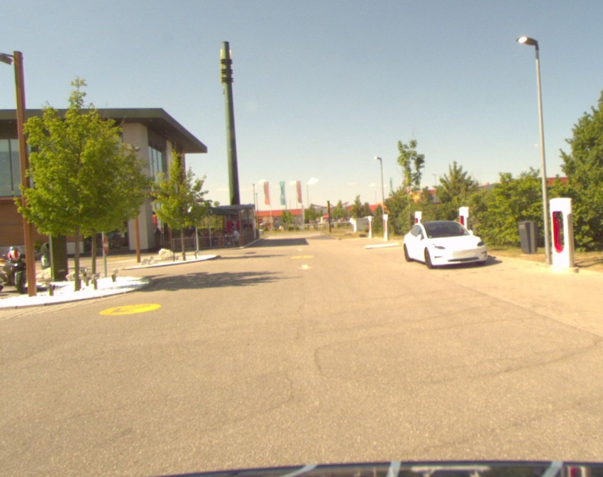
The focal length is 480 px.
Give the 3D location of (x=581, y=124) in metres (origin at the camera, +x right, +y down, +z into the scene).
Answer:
(10.89, -4.40, 16.58)

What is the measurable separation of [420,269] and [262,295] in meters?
6.02

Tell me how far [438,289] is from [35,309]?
8932 millimetres

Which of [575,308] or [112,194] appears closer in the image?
[575,308]

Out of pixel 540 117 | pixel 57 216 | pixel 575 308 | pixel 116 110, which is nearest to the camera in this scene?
pixel 575 308

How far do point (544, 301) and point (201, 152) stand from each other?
43.5 m

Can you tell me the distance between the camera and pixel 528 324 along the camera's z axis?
6991 mm

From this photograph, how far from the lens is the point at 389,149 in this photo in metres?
28.0

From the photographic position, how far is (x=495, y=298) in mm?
9286

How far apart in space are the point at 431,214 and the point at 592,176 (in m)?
16.0

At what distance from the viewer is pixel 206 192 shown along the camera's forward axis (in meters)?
23.2

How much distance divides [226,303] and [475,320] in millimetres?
5585

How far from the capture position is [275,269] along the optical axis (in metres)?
17.8

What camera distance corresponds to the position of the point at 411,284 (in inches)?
471

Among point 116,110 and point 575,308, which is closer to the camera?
point 575,308

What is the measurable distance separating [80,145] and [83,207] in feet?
5.45

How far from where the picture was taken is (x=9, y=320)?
11.1 metres

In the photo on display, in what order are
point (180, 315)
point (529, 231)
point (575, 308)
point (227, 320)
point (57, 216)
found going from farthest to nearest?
point (529, 231), point (57, 216), point (180, 315), point (227, 320), point (575, 308)

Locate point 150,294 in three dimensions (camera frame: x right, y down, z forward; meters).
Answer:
(-3.61, 1.39, 13.24)

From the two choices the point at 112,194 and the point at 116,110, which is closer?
the point at 112,194

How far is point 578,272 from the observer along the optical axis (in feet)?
34.9

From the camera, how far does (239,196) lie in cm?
5021

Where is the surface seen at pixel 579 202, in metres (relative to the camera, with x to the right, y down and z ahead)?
(8.82, -1.12, 13.59)
